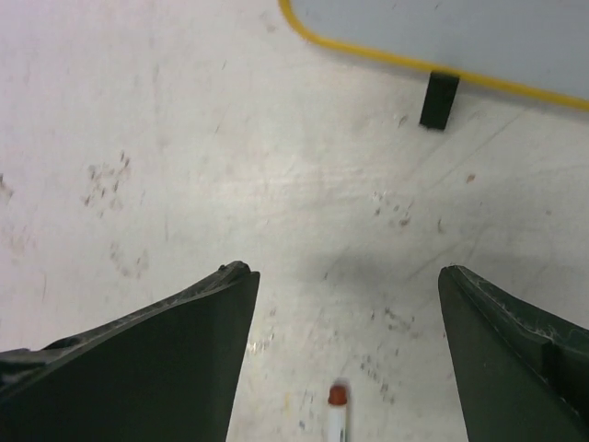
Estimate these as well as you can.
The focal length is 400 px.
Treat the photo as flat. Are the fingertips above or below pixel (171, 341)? above
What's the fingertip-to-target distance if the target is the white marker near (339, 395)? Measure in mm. about 102 mm
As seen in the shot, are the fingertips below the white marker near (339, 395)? no
